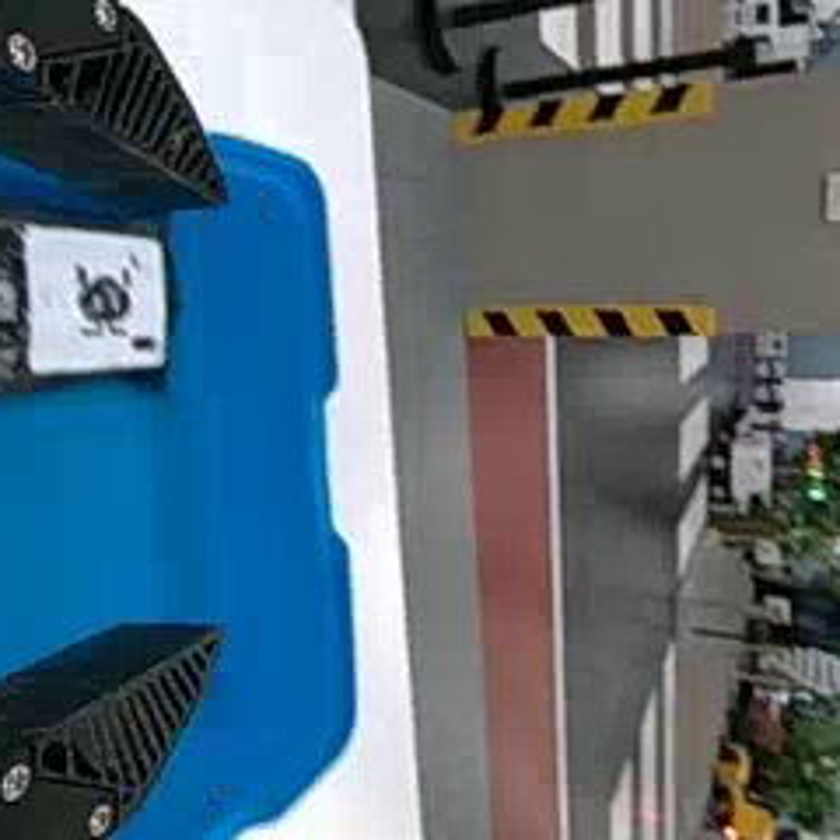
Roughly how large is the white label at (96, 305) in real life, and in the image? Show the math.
Physical size: about 5.6 cm
Opposite edges: (96, 232), (96, 369)
Apparent size = 369 - 232 = 137 px
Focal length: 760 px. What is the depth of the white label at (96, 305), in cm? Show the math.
Depth = focal length * physical size / apparent size = 760 * 5.6 / 137 = 31.1 cm
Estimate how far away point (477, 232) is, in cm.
247.1
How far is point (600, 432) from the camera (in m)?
4.315
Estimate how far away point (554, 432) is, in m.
3.557
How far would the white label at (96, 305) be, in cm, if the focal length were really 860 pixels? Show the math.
Depth = focal length * physical size / apparent size = 860 * 5.6 / 137 = 35.2 cm
